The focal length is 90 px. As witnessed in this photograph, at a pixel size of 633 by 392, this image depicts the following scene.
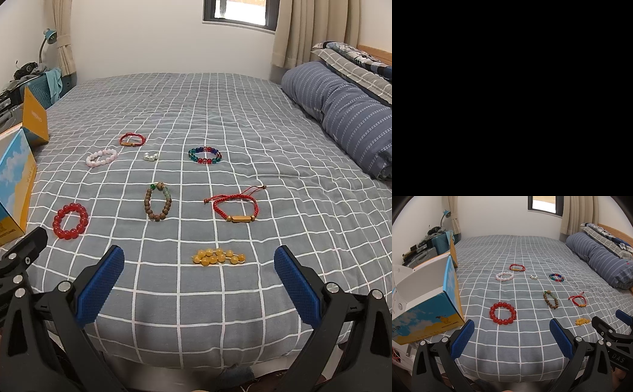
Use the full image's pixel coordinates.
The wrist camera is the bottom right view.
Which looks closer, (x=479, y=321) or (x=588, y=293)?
(x=479, y=321)

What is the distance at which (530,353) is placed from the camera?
0.539ft

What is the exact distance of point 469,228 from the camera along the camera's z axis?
973 mm

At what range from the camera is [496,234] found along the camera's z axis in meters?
1.061

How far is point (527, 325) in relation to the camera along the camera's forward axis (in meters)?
0.219

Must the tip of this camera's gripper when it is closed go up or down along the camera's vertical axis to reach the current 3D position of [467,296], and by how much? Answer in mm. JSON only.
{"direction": "up", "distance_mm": 30}

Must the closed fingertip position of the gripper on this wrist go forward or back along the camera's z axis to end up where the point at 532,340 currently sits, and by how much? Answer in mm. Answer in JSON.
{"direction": "forward", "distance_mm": 55}

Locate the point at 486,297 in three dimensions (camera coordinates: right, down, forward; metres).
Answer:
(-0.081, 0.008, 0.285)

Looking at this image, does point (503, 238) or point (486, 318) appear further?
point (503, 238)

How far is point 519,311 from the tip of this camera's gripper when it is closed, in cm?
12.6

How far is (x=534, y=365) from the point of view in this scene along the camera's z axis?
14.5 cm

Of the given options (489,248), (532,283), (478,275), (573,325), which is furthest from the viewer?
(489,248)

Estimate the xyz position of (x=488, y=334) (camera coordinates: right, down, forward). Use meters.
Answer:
(-0.055, 0.092, 0.197)

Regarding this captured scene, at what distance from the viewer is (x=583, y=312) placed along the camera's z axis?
241 mm

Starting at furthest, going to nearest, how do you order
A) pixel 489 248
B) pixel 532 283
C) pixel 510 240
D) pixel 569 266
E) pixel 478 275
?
pixel 510 240, pixel 489 248, pixel 569 266, pixel 478 275, pixel 532 283

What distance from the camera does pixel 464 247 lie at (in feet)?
2.785

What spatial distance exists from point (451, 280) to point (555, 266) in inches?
20.67

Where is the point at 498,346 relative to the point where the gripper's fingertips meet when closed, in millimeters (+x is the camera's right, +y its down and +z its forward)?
(-29, 77, 47)

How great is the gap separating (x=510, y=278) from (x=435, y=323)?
299mm

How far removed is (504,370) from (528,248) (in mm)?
888

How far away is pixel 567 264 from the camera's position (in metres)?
0.545

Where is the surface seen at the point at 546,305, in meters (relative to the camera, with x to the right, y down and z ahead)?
(0.106, 0.031, 0.266)

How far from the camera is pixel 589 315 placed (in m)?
0.230

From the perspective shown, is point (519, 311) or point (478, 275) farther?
point (478, 275)

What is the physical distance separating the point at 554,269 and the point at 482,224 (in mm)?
1158

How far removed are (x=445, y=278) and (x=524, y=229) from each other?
1.234 metres

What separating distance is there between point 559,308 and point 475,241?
1127 millimetres
